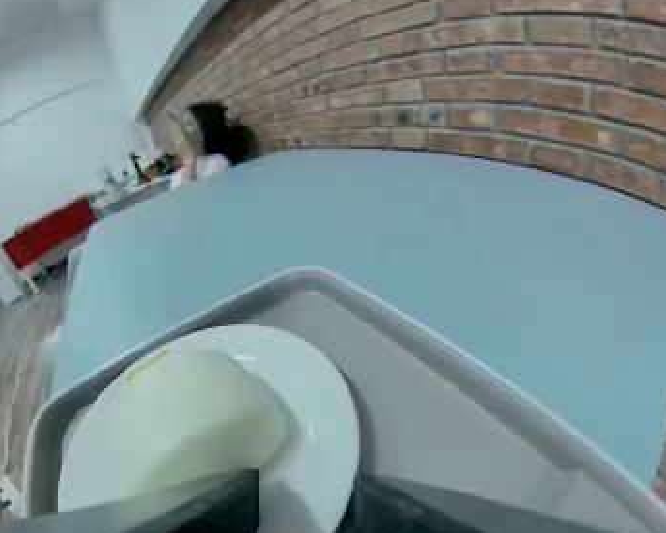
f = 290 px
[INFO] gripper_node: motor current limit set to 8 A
Please tell me the depth of the spot at [524, 188] as seen from the camera. That's 43.8 centimeters.
How far off is the plate located at [317, 429] from the spot at [273, 354]? Just about 4.3 centimeters.
Is the plate located at [317, 429] farther from the camera than the spot at [51, 203], or is it the other way around? The farther one is the spot at [51, 203].
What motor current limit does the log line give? The motor current limit is 8 A.
Out of the spot at [547, 196] and the spot at [155, 178], which is closer in? I'd say the spot at [547, 196].
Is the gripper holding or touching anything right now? The gripper's dark fingertips are at the edge of the white plate, but it isn't clear whether they are gripping it.
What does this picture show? It shows a close view of a white plate with a pale rounded object on a grey tray, on a light blue table beside a brick wall.
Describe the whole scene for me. A grey tray sits on a pale blue table, with a white plate on it holding a rounded, pale whitish-green object. Behind the table is a brick wall, and a person with dark hair is at the far end. Further back on the left there is a red panel and a cluttered surface.
